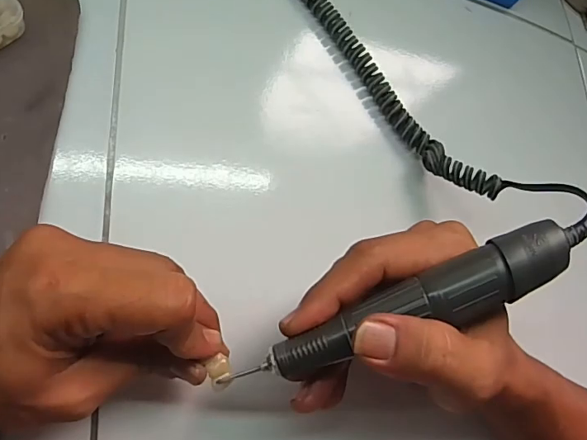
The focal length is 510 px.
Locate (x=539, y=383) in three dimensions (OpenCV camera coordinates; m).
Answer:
(0.148, 0.085, 0.257)

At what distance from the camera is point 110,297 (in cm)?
16.5

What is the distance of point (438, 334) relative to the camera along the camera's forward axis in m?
0.190

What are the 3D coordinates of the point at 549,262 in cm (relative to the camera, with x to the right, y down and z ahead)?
(11.6, 1.5, 20.4)

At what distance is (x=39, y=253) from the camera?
0.170 metres

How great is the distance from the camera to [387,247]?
8.67 inches

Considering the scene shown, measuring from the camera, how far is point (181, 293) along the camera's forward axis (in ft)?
0.577

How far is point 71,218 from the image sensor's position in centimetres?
24.9

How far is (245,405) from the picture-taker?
0.259 metres

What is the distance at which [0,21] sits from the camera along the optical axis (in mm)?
242

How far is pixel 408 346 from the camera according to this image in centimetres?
19.0

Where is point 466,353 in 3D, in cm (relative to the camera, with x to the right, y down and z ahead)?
(7.4, 5.1, 19.5)
